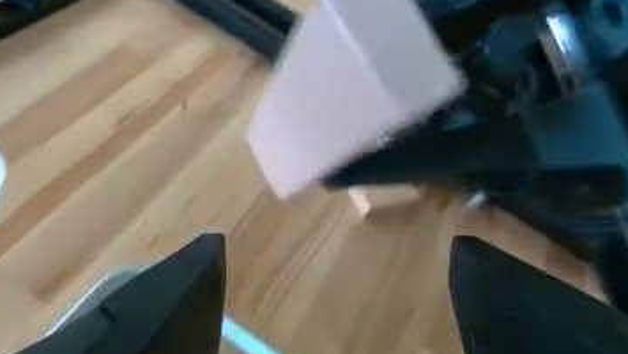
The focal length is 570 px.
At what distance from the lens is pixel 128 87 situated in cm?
47.8

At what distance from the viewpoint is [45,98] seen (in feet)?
1.424

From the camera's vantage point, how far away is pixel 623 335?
7.1 cm

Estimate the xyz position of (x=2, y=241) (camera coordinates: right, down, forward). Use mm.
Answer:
(-193, 40, 349)

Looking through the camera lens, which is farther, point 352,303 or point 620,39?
point 352,303

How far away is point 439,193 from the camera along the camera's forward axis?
0.552m

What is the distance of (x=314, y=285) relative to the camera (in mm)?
426

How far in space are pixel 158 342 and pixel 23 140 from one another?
388mm

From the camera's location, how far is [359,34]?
0.125 m

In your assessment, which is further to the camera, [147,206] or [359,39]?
[147,206]

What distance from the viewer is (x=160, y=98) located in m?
0.486

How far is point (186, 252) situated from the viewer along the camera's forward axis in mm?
95

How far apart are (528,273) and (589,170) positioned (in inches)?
3.95

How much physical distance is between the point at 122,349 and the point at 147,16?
1.747 ft

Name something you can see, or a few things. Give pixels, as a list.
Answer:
- bar (356, 80)

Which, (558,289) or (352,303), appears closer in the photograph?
(558,289)

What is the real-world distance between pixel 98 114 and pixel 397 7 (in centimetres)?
36.9

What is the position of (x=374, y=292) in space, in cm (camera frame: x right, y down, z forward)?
(4.6, 8.9, 44.5)
